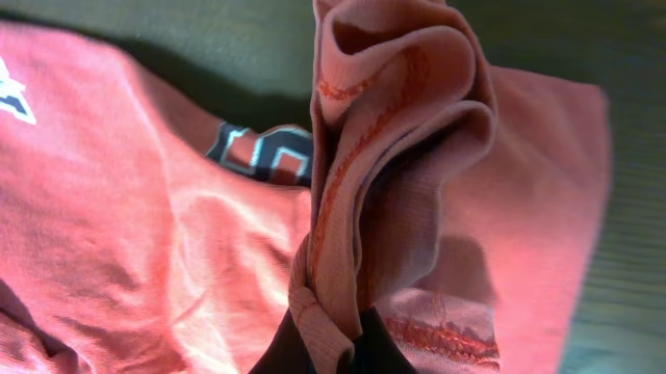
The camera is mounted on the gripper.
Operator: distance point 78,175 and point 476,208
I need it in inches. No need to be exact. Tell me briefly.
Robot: Looks like 8 inches.
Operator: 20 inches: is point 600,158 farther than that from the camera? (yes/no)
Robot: No
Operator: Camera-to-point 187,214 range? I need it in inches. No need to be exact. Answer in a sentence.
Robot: I'd estimate 6 inches.
